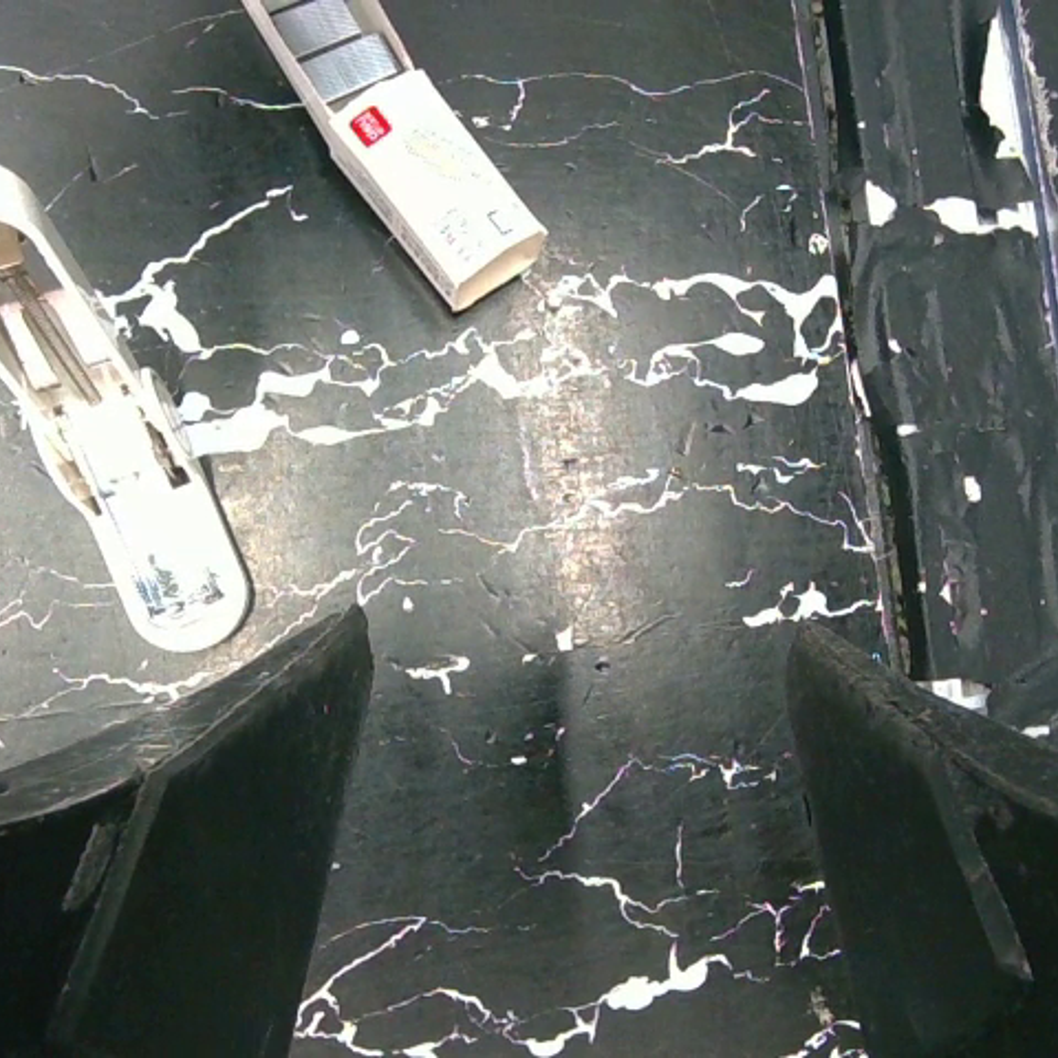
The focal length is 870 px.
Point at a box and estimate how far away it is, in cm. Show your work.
Location: (402, 144)
Edge pixels: (342, 166), (440, 95)
Span in pixels = √((440 − 342)² + (166 − 95)²) = 121 px
True span ≈ 3.1 cm
Distance = focal length × true span ÷ span in pixels = 870 × 3.1 ÷ 121 = 22.3 cm
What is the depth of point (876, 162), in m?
0.273
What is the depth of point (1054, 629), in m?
0.273
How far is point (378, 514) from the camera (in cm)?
22.7
